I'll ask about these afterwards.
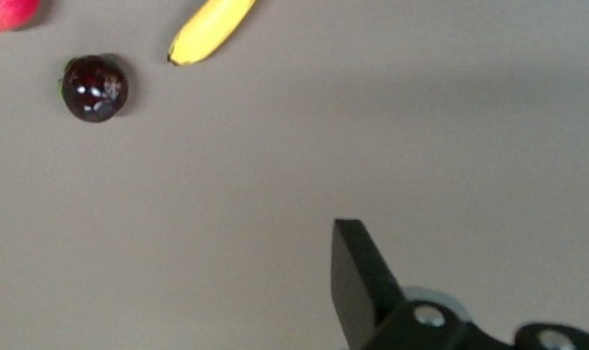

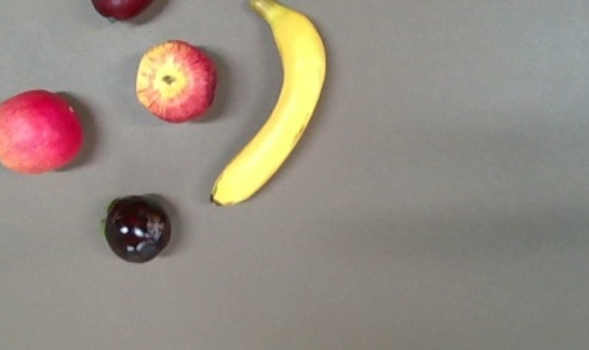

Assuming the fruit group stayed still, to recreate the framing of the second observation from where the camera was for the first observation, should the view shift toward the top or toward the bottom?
toward the top
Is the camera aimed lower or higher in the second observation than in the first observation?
higher
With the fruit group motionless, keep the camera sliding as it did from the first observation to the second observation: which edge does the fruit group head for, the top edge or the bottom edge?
the bottom edge
